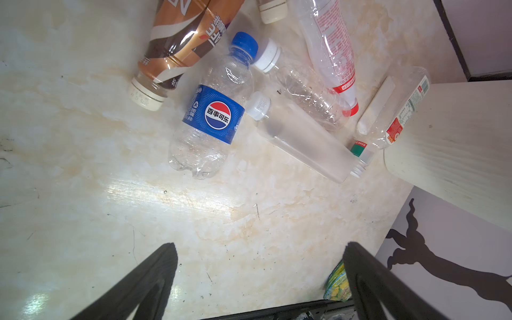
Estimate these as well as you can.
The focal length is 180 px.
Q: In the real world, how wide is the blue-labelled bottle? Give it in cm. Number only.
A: 5.3
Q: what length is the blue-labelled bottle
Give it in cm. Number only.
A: 15.4
